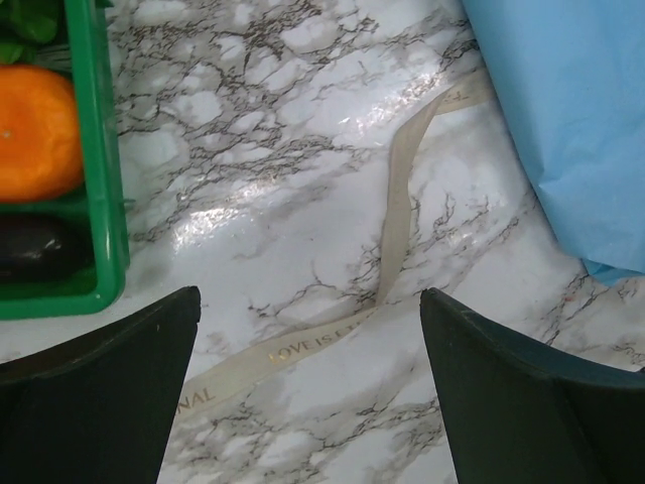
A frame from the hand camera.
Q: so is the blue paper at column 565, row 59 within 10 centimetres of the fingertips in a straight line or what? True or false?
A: False
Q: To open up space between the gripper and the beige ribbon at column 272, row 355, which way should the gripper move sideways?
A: right
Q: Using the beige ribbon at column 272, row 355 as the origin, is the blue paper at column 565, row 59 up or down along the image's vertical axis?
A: up
